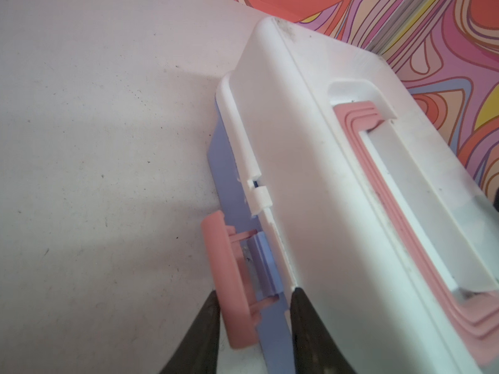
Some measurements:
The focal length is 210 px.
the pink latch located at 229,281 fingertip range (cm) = 1.9
